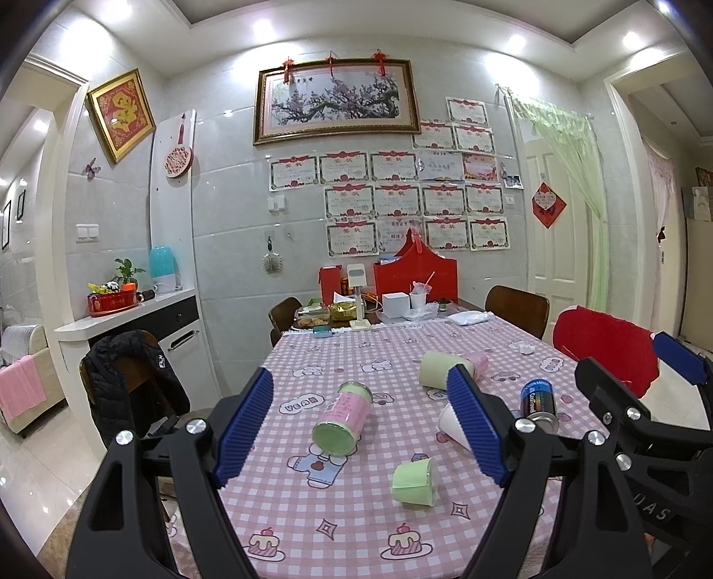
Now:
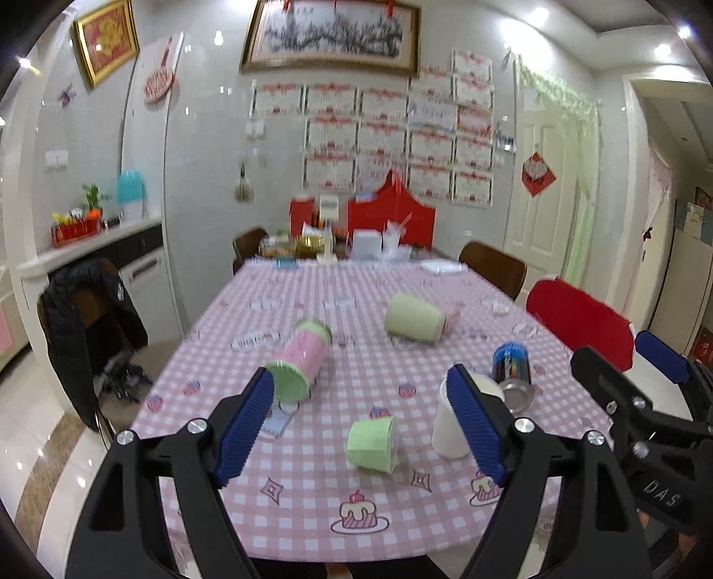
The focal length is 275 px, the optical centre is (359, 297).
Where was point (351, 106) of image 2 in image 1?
[363, 171]
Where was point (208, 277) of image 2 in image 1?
[245, 347]
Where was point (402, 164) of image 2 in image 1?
[419, 221]
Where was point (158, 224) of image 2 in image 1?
[193, 296]
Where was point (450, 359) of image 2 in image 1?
hidden
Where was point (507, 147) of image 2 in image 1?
[514, 185]
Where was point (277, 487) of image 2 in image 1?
[331, 526]
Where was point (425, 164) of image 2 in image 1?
[441, 218]
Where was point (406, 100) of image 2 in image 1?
[413, 157]
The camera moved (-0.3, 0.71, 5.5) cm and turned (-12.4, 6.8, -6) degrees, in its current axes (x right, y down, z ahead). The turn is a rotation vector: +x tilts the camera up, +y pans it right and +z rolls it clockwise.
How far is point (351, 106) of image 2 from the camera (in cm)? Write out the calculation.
Match in image 1: (363, 171)
Lens distortion: too large to triangulate
Depth ≈ 117.8 cm
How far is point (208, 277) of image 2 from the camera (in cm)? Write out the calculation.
Match in image 1: (245, 347)
Lens distortion: too large to triangulate
Depth ≈ 144.1 cm
